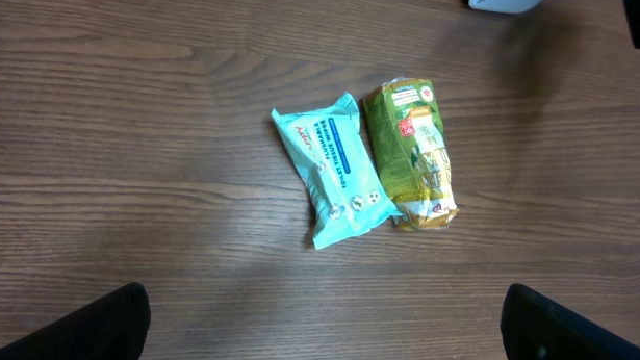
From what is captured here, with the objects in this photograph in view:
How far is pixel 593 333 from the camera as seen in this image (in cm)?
6.6

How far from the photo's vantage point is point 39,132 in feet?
0.867

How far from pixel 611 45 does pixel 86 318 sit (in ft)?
1.955

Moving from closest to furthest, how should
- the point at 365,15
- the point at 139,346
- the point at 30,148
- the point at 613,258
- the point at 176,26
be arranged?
the point at 139,346, the point at 30,148, the point at 176,26, the point at 365,15, the point at 613,258

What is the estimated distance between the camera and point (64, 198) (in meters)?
0.262

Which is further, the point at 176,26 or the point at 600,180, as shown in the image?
the point at 600,180

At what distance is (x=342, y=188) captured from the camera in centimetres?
28.4

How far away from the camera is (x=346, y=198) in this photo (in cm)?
28.4

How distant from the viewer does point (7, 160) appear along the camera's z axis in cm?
25.7

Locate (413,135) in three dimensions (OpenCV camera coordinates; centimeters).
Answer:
(8.0, -3.8, 29.0)

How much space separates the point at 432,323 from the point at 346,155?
0.183 m

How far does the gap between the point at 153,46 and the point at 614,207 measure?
0.528m

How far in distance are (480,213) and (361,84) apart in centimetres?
18.1

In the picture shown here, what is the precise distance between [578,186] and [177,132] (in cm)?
43.6

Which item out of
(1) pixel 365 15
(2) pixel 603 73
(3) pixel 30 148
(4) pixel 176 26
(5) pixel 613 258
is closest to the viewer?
(3) pixel 30 148

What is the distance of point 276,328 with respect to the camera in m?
0.287

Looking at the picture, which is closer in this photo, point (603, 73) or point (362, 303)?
point (362, 303)

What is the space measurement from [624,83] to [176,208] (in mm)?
552

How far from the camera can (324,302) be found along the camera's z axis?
0.984 feet

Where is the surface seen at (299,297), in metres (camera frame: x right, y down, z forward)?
(-0.018, 0.103, 0.296)

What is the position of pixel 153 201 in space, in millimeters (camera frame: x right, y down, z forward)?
(-138, 18, 278)

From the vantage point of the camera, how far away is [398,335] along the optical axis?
0.312 meters

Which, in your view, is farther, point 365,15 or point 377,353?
point 365,15
